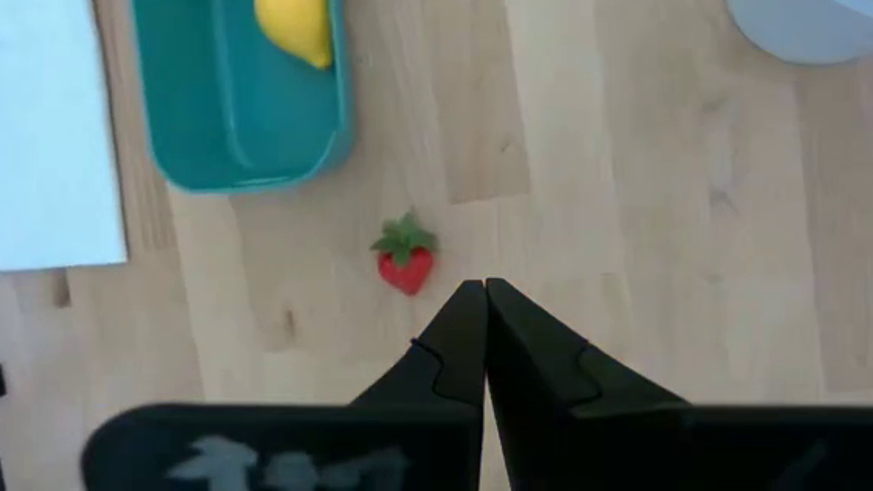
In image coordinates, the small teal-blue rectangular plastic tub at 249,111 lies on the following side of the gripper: left.
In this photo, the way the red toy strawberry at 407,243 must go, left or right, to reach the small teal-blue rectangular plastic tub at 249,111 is left.
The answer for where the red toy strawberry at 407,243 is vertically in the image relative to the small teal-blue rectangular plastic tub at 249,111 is down.
